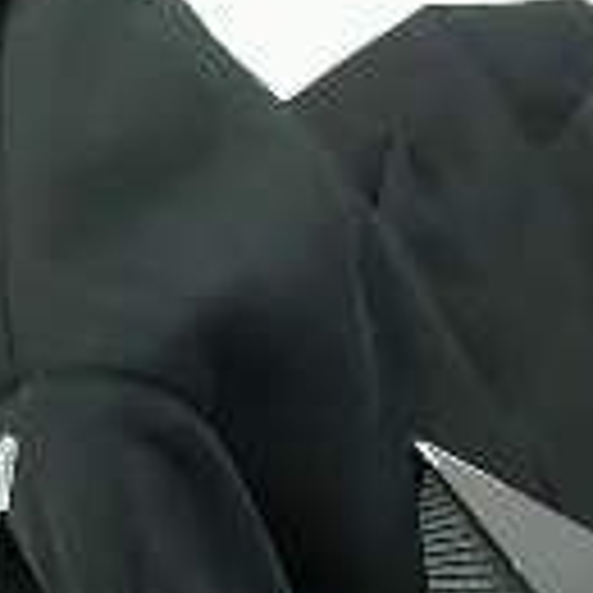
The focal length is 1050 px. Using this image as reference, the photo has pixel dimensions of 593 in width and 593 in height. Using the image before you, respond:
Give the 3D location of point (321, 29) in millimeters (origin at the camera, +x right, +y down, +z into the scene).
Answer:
(15, -170, 680)

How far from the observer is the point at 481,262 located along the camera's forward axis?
19.47 inches

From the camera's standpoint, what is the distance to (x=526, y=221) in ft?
1.667

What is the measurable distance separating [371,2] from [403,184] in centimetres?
20.3

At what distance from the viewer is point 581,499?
16.55 inches

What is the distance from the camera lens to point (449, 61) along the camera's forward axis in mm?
582

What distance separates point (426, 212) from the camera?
20.34 inches

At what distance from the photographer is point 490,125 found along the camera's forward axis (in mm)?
547

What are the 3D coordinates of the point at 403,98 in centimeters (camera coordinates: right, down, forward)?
(5.7, -10.6, 57.3)

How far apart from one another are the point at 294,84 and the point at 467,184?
6.53 inches

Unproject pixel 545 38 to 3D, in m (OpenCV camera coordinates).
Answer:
(0.133, -0.139, 0.590)

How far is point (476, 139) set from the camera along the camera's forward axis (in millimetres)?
542

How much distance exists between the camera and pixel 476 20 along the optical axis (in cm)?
60.0

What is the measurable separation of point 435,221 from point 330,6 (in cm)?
24.3

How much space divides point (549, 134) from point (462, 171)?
0.052 meters

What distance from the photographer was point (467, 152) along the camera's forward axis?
53.8 centimetres

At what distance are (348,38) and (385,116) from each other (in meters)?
0.118

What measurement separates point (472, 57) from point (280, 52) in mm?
142
